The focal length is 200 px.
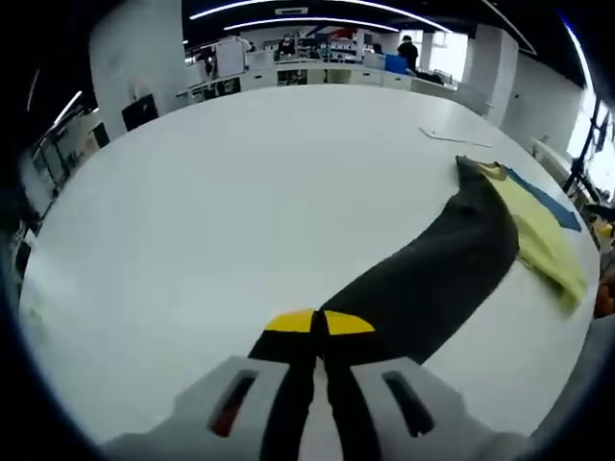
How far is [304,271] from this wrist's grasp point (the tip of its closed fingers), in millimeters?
46

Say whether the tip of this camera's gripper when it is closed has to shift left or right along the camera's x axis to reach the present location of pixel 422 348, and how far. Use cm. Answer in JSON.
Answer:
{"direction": "right", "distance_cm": 7.9}

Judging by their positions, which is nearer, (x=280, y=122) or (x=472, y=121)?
(x=280, y=122)

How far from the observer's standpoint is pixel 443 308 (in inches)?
5.08

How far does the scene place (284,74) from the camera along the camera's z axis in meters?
3.55

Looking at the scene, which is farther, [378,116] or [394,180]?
[378,116]

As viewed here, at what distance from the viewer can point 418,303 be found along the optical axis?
130mm

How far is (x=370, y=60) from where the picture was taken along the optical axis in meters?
2.03

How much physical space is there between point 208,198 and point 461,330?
12.27 inches

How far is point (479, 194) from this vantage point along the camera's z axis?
22.7cm

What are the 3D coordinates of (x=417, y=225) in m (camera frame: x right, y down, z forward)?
(0.110, 0.000, 0.201)

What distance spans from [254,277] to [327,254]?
6.7cm

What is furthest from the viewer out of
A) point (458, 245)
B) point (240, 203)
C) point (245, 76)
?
point (245, 76)

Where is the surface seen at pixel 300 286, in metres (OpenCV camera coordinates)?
(-0.013, 0.050, 0.159)

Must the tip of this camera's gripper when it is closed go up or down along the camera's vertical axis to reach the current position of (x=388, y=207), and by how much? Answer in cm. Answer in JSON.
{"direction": "up", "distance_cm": 7.0}

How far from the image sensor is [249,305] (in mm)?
146

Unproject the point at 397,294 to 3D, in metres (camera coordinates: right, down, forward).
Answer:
(0.059, 0.050, 0.134)

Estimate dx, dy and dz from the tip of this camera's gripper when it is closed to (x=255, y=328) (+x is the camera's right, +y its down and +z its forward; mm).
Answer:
(-44, 28, 10)

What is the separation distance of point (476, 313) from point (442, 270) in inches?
2.33

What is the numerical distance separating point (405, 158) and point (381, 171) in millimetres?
67

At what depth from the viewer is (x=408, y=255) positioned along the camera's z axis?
15.8cm

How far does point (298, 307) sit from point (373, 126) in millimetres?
389

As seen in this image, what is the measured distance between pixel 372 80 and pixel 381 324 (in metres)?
2.42

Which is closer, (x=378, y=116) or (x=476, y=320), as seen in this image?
(x=476, y=320)

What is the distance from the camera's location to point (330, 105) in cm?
49.4

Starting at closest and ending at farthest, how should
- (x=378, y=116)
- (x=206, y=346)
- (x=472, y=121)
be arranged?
(x=206, y=346) < (x=378, y=116) < (x=472, y=121)

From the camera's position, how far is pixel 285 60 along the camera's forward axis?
351.7 centimetres
